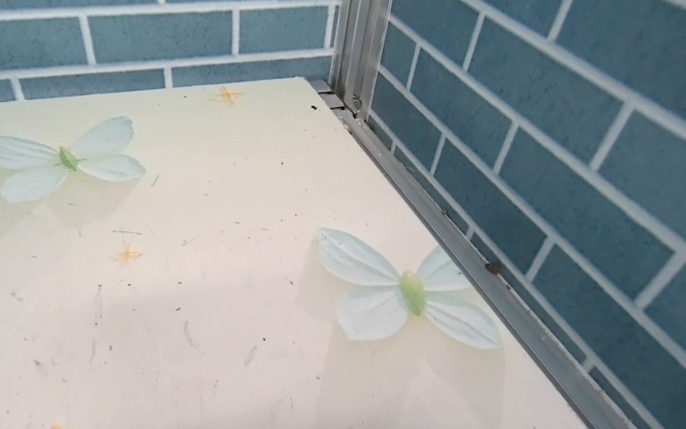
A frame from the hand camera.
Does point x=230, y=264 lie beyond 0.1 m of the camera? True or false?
True
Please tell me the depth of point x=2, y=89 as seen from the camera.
About 35.9 cm
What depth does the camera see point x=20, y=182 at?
About 27.5 cm
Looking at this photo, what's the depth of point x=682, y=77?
About 26.8 cm
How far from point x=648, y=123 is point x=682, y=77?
About 2.2 cm
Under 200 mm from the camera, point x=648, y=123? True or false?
False
